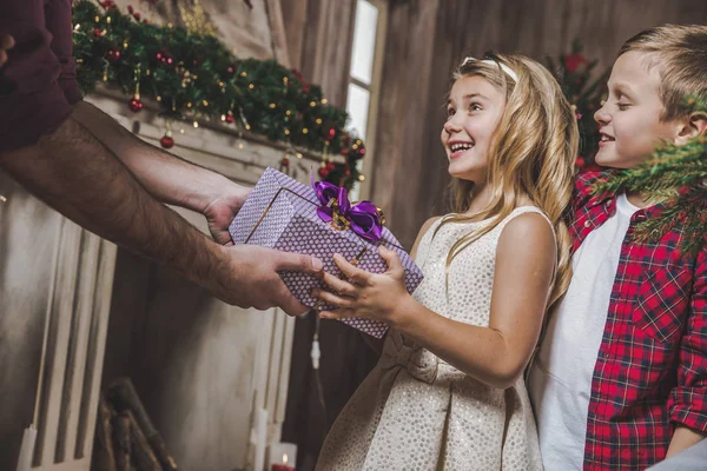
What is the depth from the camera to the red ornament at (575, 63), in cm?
371.7
